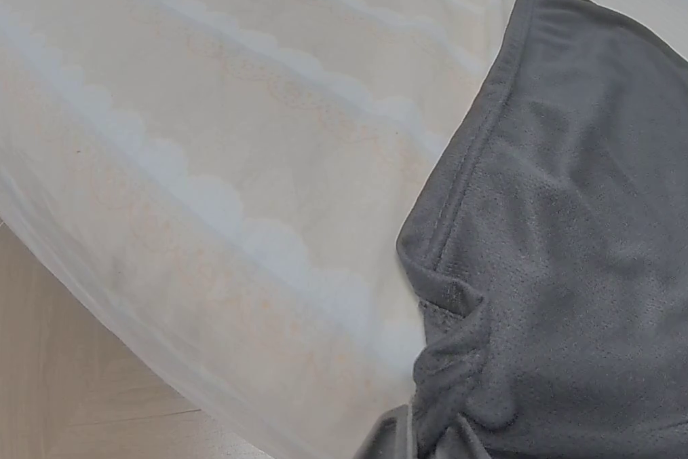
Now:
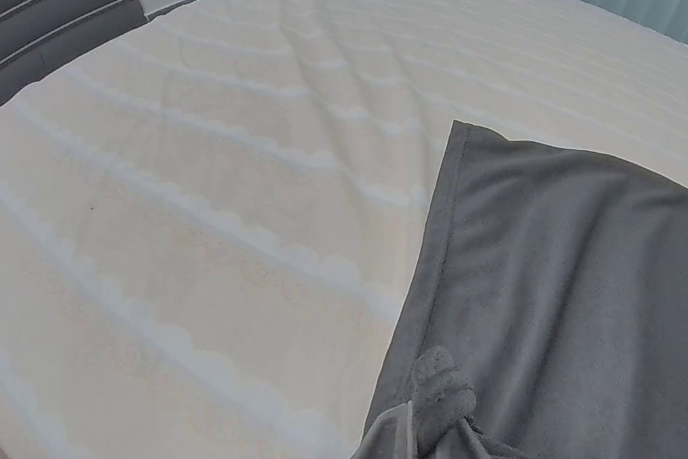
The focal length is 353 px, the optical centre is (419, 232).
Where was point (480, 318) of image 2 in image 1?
[552, 87]
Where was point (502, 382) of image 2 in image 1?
[575, 130]
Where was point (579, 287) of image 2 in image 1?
[633, 103]
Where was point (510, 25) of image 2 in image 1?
out of view
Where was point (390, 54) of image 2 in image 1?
out of view
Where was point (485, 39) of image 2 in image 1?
out of view
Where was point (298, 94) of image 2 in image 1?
out of view
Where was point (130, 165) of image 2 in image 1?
out of view
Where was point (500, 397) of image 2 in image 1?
[574, 138]
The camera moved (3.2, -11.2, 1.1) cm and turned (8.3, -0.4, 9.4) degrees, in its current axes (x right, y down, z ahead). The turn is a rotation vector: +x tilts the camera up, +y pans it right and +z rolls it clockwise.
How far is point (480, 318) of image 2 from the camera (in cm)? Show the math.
Same point in image 1: (552, 87)
Lens distortion: too large to triangulate
Estimated depth ≈ 18.5 cm
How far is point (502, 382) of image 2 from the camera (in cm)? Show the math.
Same point in image 1: (575, 130)
Lens distortion: too large to triangulate
Estimated depth ≈ 16.1 cm
